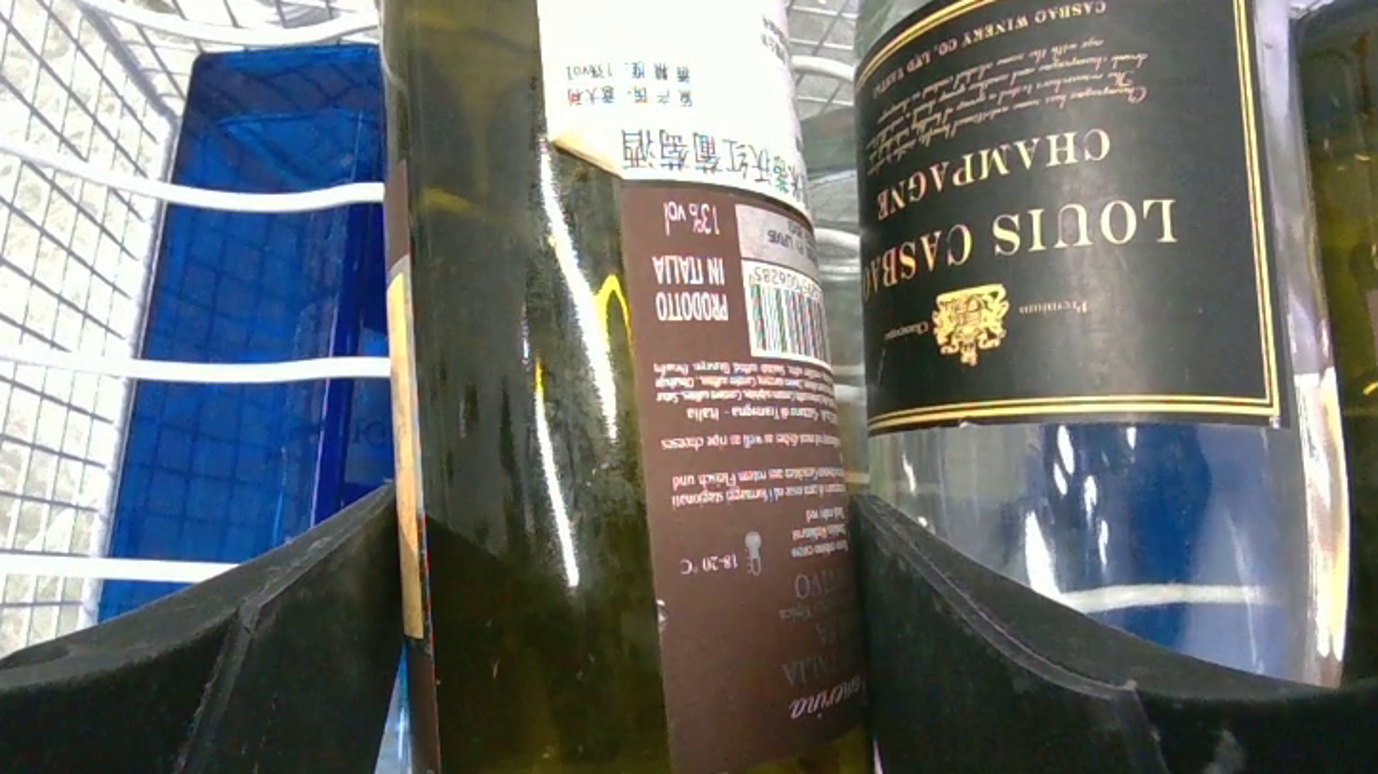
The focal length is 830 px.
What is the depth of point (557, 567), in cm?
10.3
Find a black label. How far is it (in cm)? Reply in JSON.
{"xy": [1064, 225], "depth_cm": 13.7}
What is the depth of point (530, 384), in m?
0.107
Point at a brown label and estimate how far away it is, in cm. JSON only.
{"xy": [727, 305], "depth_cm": 11.4}
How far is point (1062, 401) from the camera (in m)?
0.135
